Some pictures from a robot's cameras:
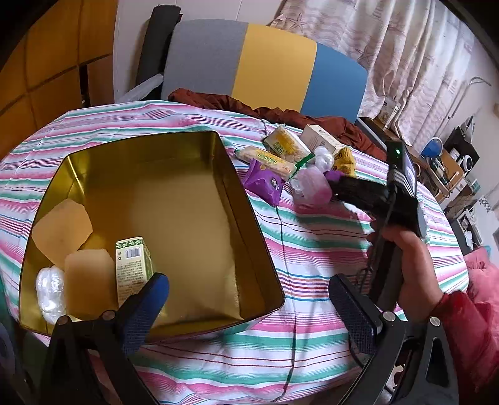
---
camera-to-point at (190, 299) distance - 17.8 centimeters
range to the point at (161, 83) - 74.1 centimeters
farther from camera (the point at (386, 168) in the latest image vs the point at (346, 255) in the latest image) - the point at (386, 168) in the latest image
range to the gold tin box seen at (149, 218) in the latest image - 22.4 centimeters
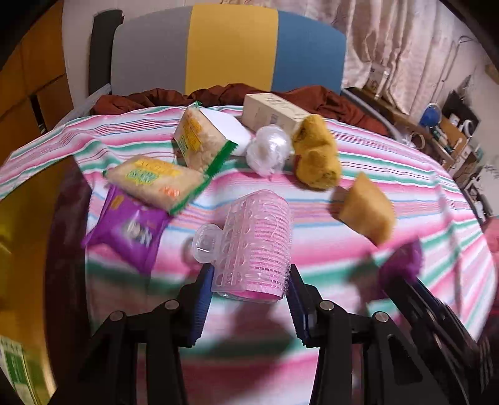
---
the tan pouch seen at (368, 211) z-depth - 16.0 centimeters
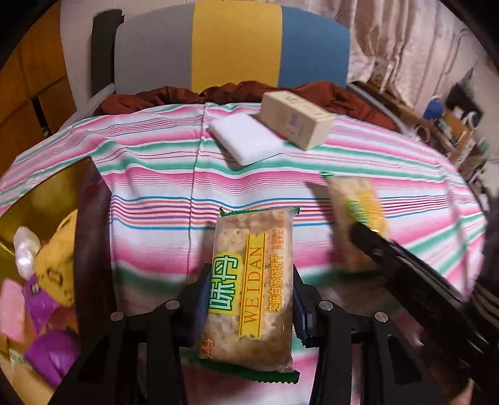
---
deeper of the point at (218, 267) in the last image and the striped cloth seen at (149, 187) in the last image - the striped cloth seen at (149, 187) in the last image
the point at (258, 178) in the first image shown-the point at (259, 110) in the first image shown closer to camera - the point at (258, 178) in the first image shown
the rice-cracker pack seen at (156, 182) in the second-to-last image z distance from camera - 14.5 centimeters
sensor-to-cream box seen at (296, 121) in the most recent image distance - 22.3 centimeters
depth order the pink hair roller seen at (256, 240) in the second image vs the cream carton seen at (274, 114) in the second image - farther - the cream carton
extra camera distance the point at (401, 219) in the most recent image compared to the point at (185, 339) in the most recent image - 13.1 centimeters
